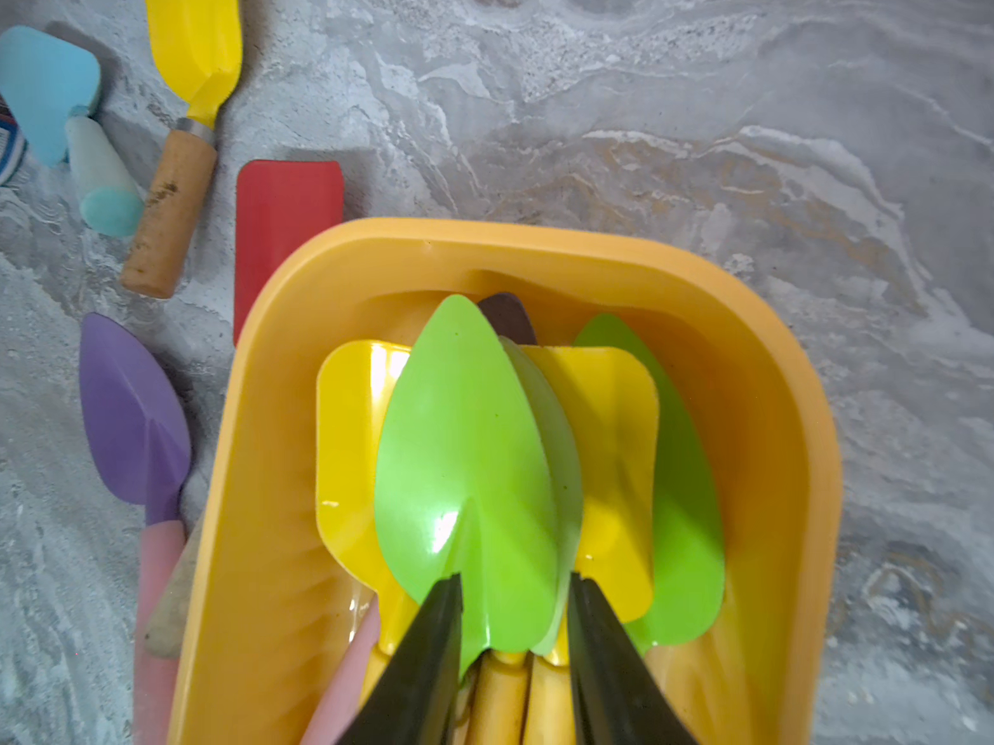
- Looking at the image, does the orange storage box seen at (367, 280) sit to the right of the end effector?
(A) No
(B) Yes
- (A) No
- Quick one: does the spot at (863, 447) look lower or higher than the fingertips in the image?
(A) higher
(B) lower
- (A) higher
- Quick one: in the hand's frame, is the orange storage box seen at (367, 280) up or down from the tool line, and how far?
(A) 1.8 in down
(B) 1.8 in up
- (B) 1.8 in up
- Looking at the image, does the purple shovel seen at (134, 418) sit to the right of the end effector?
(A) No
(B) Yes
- (A) No
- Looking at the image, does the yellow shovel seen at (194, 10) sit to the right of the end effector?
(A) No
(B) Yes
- (A) No
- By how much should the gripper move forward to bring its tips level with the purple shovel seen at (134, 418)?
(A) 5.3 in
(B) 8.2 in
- (A) 5.3 in
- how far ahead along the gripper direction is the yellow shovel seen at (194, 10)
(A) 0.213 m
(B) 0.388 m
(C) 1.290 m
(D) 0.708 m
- (A) 0.213 m
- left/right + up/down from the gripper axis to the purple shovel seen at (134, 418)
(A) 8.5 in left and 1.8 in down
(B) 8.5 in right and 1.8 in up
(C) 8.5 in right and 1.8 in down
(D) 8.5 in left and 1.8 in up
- (A) 8.5 in left and 1.8 in down
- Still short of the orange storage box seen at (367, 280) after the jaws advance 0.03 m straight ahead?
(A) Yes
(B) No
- (A) Yes
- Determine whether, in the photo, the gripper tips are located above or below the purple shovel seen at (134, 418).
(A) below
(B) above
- (A) below
